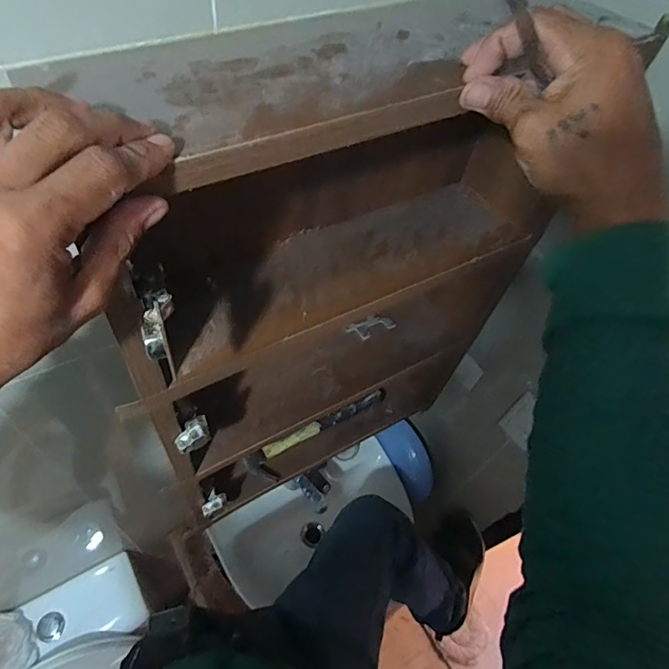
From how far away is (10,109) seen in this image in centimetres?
19.5

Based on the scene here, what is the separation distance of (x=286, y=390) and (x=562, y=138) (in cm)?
44.9

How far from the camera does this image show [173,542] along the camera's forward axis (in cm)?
96.6

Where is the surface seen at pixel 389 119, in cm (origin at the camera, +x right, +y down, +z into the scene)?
(3.3, -13.7, 30.0)

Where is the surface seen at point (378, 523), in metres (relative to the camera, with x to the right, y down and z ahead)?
(0.066, 0.303, 0.721)

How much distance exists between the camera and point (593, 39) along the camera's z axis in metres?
0.278

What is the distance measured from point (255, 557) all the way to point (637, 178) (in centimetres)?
99.1

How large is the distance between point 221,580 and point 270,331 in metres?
0.783

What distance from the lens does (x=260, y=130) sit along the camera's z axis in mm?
268

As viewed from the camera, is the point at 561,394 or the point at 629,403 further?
the point at 561,394

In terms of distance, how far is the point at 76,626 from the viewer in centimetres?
84.6

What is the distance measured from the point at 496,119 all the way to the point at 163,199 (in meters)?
0.233

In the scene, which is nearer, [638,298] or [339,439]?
[638,298]

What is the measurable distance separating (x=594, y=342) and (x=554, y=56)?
0.173 metres

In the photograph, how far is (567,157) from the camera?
11.55 inches

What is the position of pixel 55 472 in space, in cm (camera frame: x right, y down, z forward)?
(-86.0, 42.5, 128.7)

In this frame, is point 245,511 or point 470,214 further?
point 245,511

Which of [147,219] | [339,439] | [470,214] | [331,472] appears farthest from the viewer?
[331,472]

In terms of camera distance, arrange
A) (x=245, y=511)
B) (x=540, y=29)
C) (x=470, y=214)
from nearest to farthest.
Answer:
(x=540, y=29) → (x=470, y=214) → (x=245, y=511)

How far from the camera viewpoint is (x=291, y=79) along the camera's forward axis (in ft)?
1.017

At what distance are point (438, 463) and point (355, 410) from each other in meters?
0.433

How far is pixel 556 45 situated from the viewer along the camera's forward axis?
29.2cm

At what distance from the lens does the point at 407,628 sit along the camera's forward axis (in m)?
1.543
